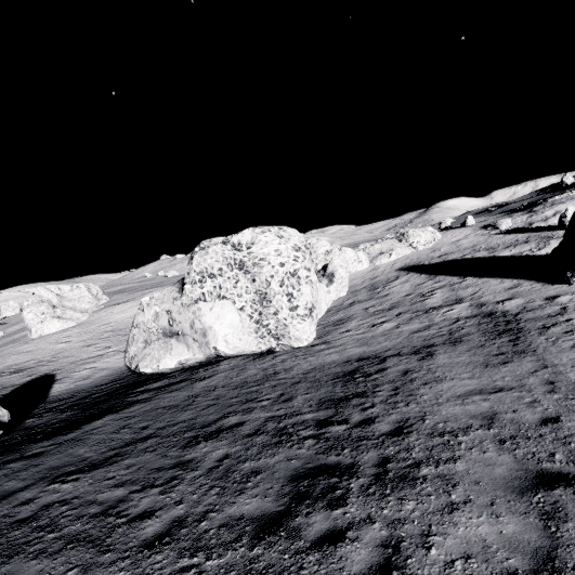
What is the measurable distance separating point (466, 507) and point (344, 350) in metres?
11.3

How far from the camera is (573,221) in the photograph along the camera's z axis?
68.2 feet

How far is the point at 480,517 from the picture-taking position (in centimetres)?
584

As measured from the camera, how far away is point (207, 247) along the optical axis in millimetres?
19663

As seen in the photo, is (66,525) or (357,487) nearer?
(357,487)

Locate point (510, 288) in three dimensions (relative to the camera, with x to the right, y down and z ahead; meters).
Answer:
(13.34, 0.06, 21.55)

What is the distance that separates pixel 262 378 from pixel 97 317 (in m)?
48.3

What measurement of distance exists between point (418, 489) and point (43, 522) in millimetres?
8243

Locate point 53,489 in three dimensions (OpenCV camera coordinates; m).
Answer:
(-6.37, 5.51, 9.29)

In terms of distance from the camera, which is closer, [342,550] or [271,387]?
[342,550]

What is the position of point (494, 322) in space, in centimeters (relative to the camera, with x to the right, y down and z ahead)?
(958, 161, 1671)

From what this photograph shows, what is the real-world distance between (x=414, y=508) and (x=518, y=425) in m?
3.78

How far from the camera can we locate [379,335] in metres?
18.7

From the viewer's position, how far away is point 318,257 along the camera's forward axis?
39041mm

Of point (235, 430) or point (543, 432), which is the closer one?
point (543, 432)

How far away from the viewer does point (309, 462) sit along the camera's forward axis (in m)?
8.27

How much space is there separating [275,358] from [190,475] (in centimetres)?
1029

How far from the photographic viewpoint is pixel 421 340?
16252 mm

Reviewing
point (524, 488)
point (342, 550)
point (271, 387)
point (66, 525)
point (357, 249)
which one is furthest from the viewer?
point (357, 249)

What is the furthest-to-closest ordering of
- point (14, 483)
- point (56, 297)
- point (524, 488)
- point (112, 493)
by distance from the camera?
point (56, 297) → point (14, 483) → point (112, 493) → point (524, 488)

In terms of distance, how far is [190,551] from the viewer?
6.15 meters

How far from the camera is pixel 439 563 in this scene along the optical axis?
5.13 metres

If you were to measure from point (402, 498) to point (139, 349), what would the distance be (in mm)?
19735
